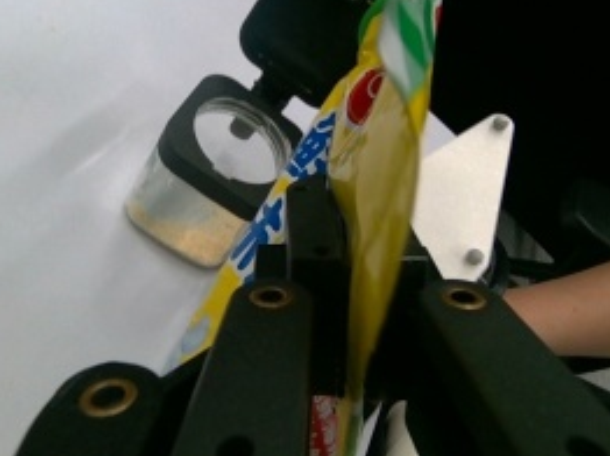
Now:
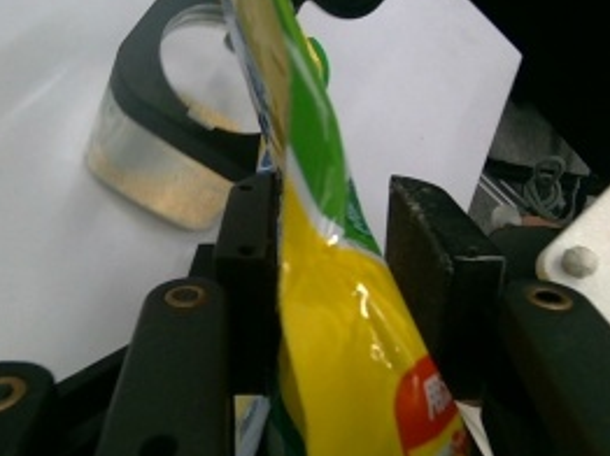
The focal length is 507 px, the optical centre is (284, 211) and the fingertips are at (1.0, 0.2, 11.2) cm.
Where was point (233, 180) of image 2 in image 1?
[246, 218]
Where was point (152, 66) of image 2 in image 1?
[190, 135]
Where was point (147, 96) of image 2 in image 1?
[186, 155]
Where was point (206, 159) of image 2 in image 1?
[226, 202]
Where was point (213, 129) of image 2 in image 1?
[231, 179]
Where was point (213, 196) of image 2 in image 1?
[224, 235]
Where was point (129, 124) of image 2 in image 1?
[168, 178]
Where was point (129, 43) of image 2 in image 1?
[175, 118]
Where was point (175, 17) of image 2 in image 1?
[204, 104]
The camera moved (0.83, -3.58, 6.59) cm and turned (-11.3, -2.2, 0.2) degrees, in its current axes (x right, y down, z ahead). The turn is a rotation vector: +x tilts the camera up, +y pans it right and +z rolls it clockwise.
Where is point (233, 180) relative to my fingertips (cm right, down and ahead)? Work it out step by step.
In image 1: (246, 218)
Lens distortion: small
Without the rotation = (246, 218) rotated by (11.3, 2.2, -0.2) degrees = (265, 117)
Parallax in y = 117 − 180 = -63 px
Pixels from centre = 117 − 211 = -94 px
Depth = (focal length × move down − pixels from centre × move ahead) ÷ parallax = (507 × (-3.58) − (-94) × 6.59) ÷ (-63) = (-1815.06 − (-619.46)) ÷ (-63) = -1195.6 ÷ (-63) = 19.0 cm
Right of the camera = (x − centre x) × depth ÷ focal length = (233 − 284) × 19.0 ÷ 507 = -1.9 cm
Down from the camera = (y − centre y) × depth ÷ focal length = (180 − 211) × 19.0 ÷ 507 = -1.2 cm
From the fingertips = (right, down, depth) − fingertips = (-1.9, -1.2, 19.0) − (1.0, 0.2, 11.2) = (-2.9, -1.4, 7.8) cm
Between the fingers? no
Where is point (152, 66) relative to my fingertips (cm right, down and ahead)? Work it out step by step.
In image 1: (190, 135)
Lens distortion: small
Without the rotation = (190, 135) rotated by (11.3, 2.2, -0.2) degrees = (205, 29)
Parallax in x = 205 − 152 = 53 px
Pixels from centre = 205 − 284 = -79 px
Depth = (focal length × move right − pixels from centre × move ahead) ÷ parallax = (507 × 0.83 − (-79) × 6.59) ÷ 53 = (420.81 − (-520.61)) ÷ 53 = 941.42 ÷ 53 = 17.8 cm
Right of the camera = (x − centre x) × depth ÷ focal length = (152 − 284) × 17.8 ÷ 507 = -4.6 cm
Down from the camera = (y − centre y) × depth ÷ focal length = (66 − 211) × 17.8 ÷ 507 = -5.1 cm
From the fingertips = (right, down, depth) − fingertips = (-4.6, -5.1, 17.8) − (1.0, 0.2, 11.2) = (-5.6, -5.3, 6.6) cm
Between the fingers? no
